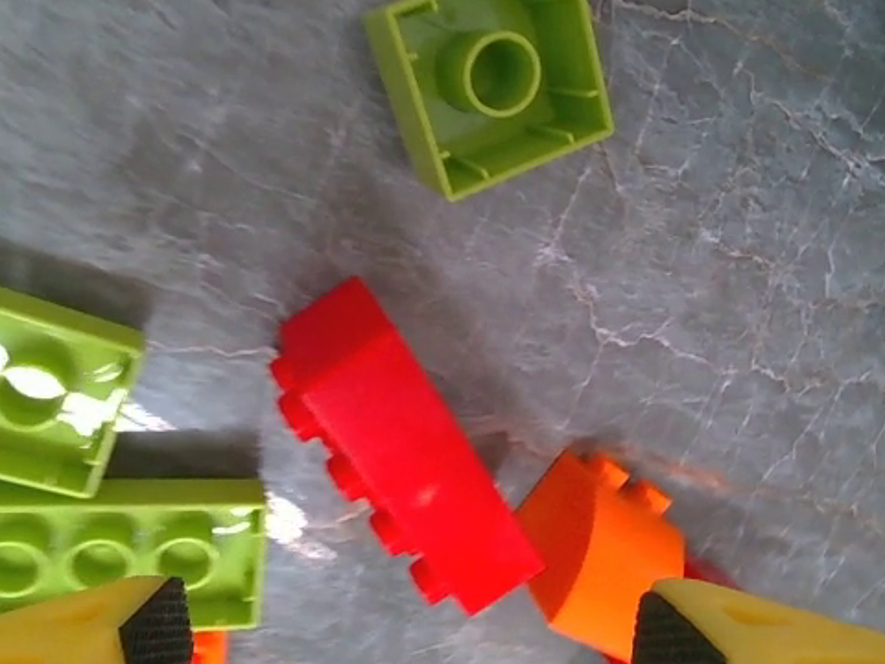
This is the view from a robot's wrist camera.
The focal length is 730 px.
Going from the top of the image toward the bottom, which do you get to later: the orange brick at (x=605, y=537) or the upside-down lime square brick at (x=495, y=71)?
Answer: the orange brick
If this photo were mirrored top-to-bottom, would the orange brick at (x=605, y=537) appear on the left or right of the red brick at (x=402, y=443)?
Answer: right
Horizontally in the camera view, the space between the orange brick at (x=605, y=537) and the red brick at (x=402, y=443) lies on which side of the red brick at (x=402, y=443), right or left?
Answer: right
